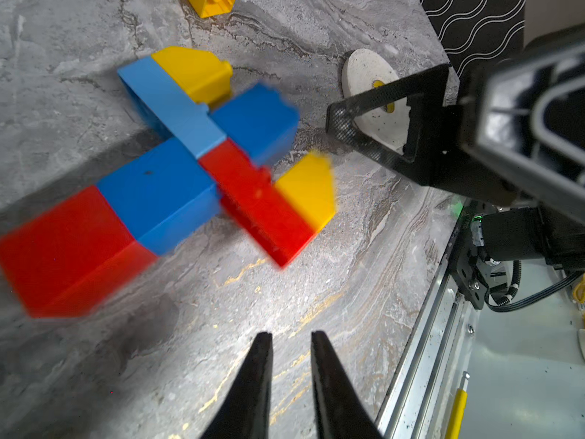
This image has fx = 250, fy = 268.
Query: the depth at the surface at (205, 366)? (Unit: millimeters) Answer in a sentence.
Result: Looking through the camera, the surface at (205, 366) is about 147 mm away.
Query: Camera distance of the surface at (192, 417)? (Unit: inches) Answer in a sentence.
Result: The depth of the surface at (192, 417) is 5.5 in.
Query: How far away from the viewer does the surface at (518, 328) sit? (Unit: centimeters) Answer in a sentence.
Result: The surface at (518, 328) has a depth from the camera of 37.5 cm.
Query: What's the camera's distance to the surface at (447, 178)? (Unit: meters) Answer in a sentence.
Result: The z-distance from the camera to the surface at (447, 178) is 0.144 m.
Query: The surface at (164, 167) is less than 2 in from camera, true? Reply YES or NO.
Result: NO
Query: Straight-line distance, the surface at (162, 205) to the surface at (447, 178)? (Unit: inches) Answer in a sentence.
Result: distance from the surface at (162, 205) to the surface at (447, 178) is roughly 6.1 in
